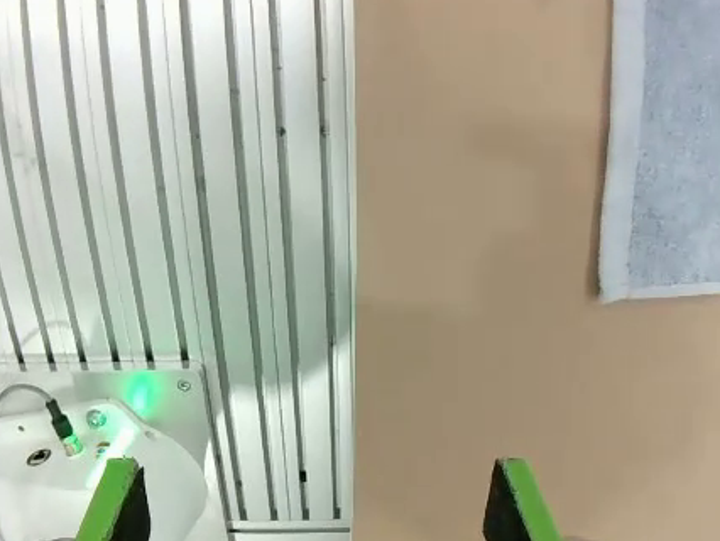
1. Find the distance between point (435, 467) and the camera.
358 mm.
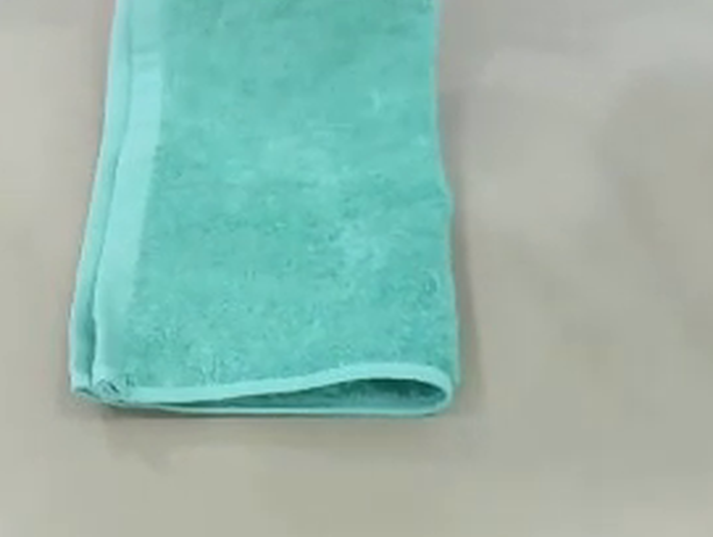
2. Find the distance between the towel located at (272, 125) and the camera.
510 mm.
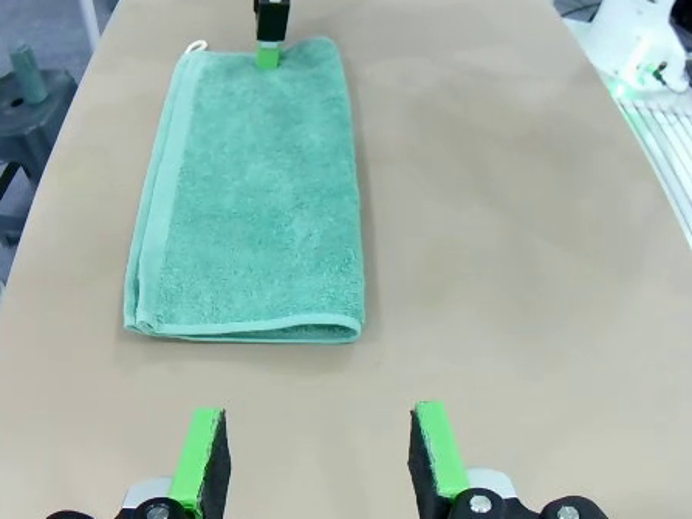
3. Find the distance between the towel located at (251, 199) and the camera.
444 mm.
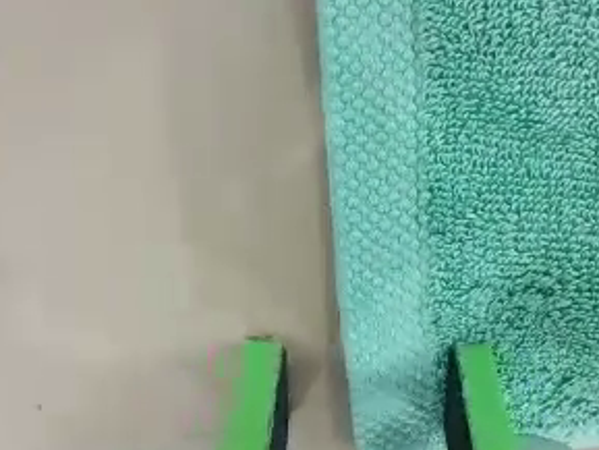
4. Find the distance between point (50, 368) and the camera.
159 mm.
